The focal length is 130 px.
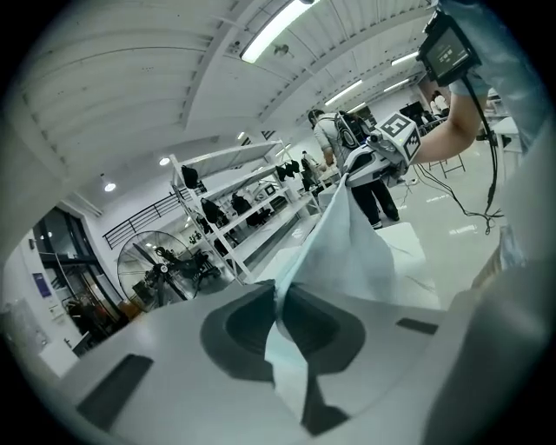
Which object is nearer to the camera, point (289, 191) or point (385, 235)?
point (385, 235)

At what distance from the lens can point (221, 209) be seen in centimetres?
616.1

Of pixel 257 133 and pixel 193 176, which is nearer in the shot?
pixel 193 176

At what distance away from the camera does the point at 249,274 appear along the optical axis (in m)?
1.36

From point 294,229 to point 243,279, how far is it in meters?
1.41

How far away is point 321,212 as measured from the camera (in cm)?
266.3

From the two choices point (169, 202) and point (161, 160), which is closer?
point (161, 160)

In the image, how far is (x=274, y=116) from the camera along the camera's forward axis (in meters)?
3.12

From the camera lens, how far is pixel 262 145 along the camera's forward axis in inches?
78.79

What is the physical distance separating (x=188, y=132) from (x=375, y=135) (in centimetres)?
255.6

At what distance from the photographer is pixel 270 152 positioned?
2.71 m

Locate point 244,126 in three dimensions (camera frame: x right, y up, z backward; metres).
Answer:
(-0.741, 2.081, -2.539)

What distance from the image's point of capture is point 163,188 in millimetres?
5263

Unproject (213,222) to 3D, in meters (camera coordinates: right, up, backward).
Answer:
(-0.640, -0.038, -1.227)

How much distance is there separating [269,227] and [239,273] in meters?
0.88

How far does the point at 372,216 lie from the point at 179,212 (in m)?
7.49

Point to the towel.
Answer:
(348, 253)

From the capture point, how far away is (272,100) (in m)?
2.36
